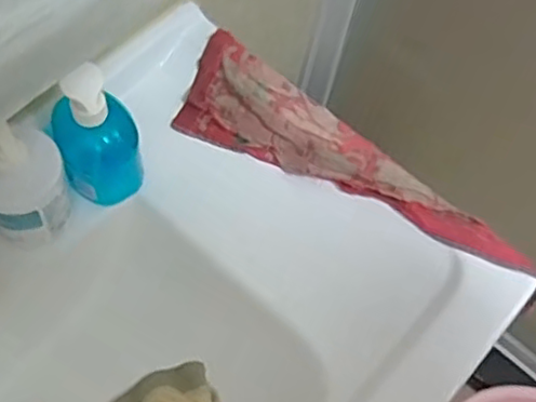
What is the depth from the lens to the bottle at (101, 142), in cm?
63.4
